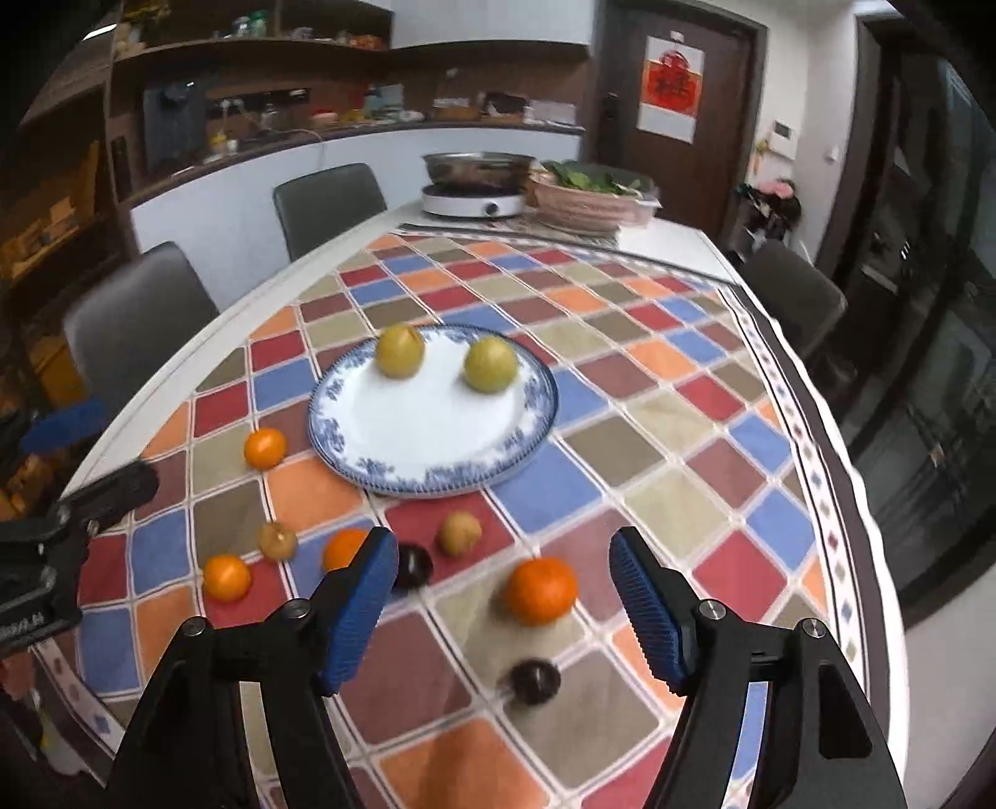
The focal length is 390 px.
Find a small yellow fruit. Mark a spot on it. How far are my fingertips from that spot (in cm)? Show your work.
Where the fingertips would meet: pixel (506, 534), depth ≈ 12.9 cm
Small yellow fruit: pixel (458, 534), depth ≈ 22.3 cm
Ahead = object depth - fingertip depth = 22.3 - 12.9 = 9.4 cm
Right of the fingertips ≈ -2.8 cm
Down from the fingertips ≈ 2.7 cm
Straight-line distance = √(ahead² + right² + down²) = √(9.4² + (-2.8)² + 2.7²) = 10.2 cm
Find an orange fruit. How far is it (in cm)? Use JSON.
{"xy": [541, 591], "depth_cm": 18.9}
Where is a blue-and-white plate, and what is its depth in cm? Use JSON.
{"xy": [420, 436], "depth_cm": 30.2}
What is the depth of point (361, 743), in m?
0.14
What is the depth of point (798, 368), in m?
0.44
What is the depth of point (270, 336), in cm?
40.7
